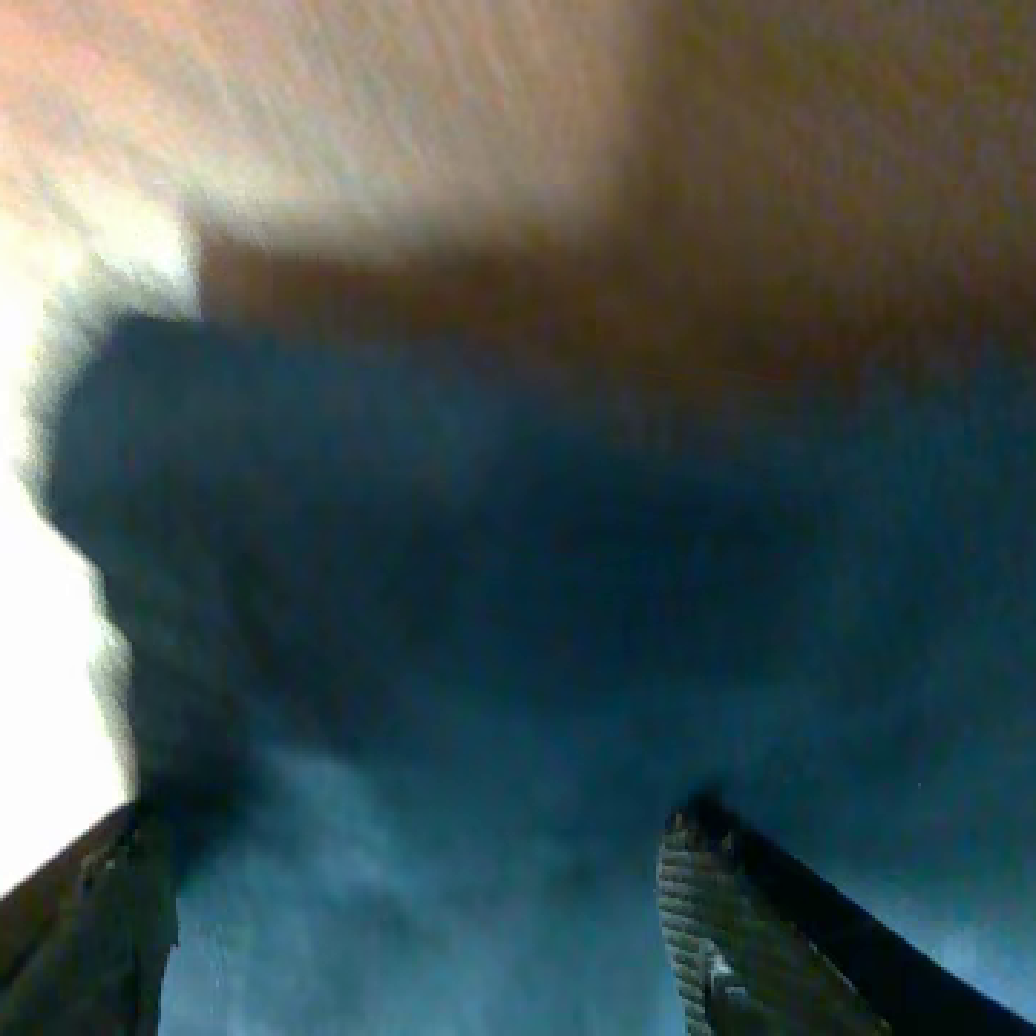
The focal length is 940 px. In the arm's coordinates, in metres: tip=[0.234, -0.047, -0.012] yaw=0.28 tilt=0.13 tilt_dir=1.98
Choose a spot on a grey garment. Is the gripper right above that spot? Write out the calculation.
Grey garment: at (939, 614)
Where the gripper would land: (410, 849)
Error right in the picture ≈ 0.048 m
Error up in the picture ≈ 0.028 m
Picture right, in the arm's axes = (cos(yaw), sin(yaw)) = (cos(0.28), sin(0.28)) = (0.961, 0.276)
Picture up, in the arm's axes = (-sin(yaw), cos(yaw)) = (-0.276, 0.961)
Move = error right × picture right + error up × picture up = 0.048 × (0.961, 0.276) + 0.028 × (-0.276, 0.961) = (0.038, 0.040) m
Target = tip + move = (0.234, -0.047) + (0.038, 0.040) = (0.272, -0.007) m
Length of the move = √(0.038² + 0.040²) = 0.055 m
Lined up (within 0.02 m)? 0.055 ≥ 0.02, so no
